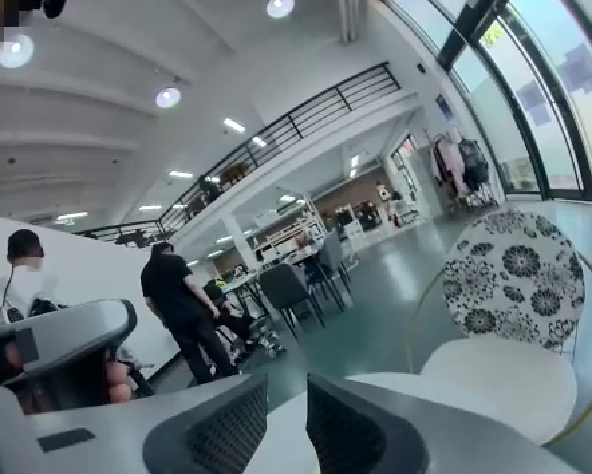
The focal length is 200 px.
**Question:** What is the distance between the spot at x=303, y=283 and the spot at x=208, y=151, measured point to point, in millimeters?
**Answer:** 7238

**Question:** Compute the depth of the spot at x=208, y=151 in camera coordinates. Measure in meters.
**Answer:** 7.080

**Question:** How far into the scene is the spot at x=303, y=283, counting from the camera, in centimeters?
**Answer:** 176.4

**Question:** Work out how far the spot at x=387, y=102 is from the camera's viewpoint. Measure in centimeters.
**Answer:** 384.2

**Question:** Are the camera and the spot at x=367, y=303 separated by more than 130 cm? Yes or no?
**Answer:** yes

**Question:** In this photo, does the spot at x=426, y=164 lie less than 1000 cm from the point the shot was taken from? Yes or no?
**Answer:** yes

